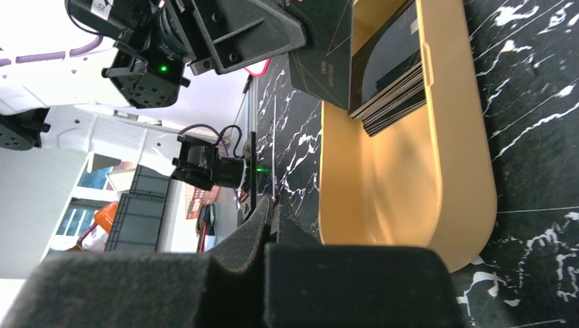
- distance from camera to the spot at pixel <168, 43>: 0.9ft
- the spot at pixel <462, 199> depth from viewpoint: 0.4ft
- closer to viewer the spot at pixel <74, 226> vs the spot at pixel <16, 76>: the spot at pixel <16, 76>
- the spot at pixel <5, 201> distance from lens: 7.8ft
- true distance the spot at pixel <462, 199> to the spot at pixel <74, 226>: 10.2ft
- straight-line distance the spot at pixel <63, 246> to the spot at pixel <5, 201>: 1.9ft
